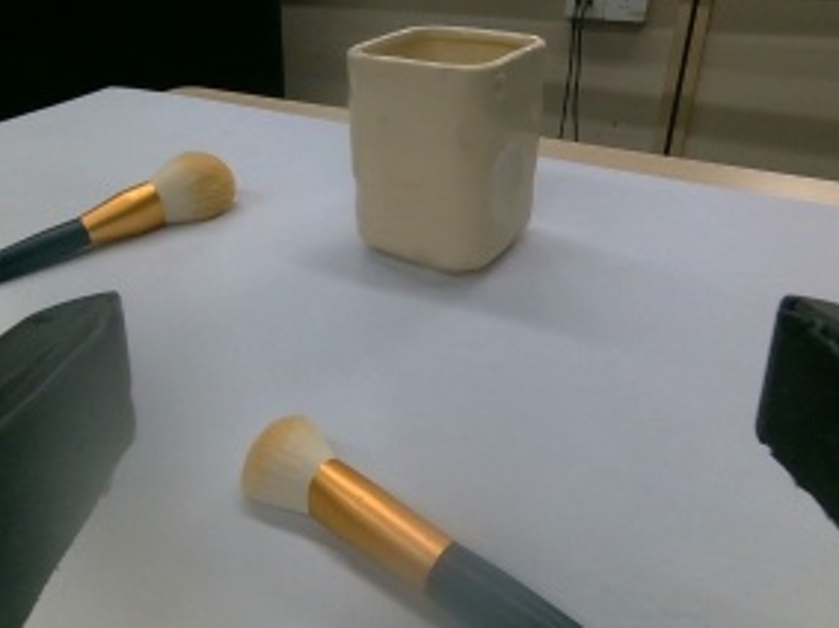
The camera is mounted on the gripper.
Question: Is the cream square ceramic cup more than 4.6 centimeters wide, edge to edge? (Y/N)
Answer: Y

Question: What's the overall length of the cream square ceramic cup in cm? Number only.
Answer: 13.6

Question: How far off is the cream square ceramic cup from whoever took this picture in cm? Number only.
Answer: 29.7

